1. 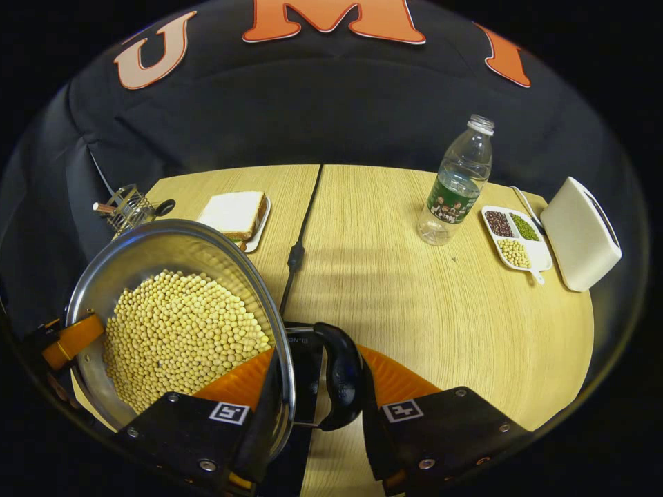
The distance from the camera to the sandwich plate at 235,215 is 33.6 cm.
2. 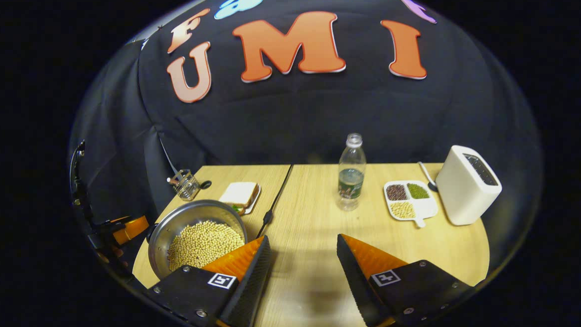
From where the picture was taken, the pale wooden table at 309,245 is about 33.0 cm away.
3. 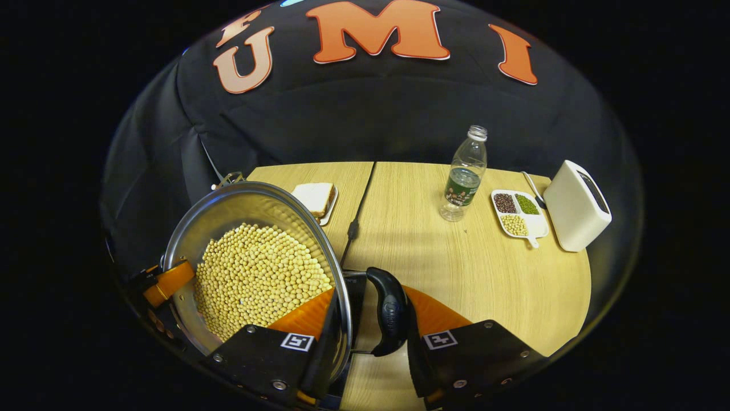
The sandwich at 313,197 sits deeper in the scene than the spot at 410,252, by 8.6 cm.
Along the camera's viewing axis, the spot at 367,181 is 51.0 cm out.
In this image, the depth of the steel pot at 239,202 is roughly 17.5 cm.
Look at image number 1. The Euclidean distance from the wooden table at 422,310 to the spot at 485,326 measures 10.4 cm.
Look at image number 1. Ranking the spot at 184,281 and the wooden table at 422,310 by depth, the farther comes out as the wooden table at 422,310.
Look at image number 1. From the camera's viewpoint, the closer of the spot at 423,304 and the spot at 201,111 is the spot at 423,304.
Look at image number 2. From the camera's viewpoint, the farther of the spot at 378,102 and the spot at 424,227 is the spot at 378,102.
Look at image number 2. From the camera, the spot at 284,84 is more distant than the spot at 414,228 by 23.5 cm.
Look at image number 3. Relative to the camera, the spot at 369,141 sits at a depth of 58.1 cm.
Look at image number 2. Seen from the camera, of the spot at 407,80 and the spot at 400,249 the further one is the spot at 407,80.
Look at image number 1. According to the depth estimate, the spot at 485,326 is 24.2 cm from the camera.
